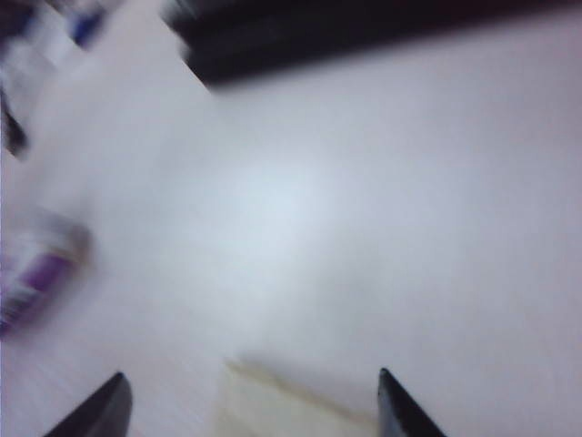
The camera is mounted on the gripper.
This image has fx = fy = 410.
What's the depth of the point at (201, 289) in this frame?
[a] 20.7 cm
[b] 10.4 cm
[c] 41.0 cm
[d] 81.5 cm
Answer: a
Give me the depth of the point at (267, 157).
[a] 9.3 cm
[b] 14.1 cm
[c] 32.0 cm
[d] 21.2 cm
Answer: d
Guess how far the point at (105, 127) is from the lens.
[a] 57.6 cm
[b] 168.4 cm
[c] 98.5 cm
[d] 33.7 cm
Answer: d
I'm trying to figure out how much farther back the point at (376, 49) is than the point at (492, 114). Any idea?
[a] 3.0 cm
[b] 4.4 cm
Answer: b
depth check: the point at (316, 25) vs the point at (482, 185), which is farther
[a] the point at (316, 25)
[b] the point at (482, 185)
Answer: a
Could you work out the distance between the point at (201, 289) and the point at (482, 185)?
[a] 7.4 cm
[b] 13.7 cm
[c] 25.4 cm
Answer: b
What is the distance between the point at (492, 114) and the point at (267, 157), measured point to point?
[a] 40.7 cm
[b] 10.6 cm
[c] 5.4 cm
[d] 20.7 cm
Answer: b
